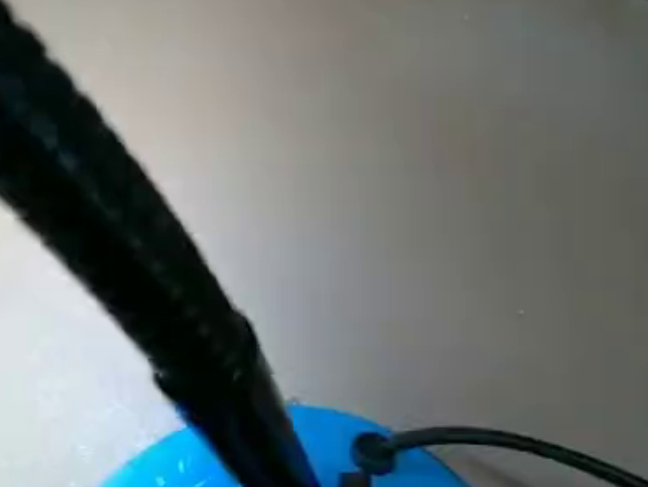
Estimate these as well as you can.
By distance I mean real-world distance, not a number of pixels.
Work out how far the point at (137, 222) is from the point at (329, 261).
approx. 17 centimetres
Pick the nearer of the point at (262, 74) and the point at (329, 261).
the point at (329, 261)
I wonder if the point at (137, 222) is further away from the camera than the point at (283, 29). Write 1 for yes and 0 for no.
0
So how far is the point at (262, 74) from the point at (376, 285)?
approx. 11 centimetres
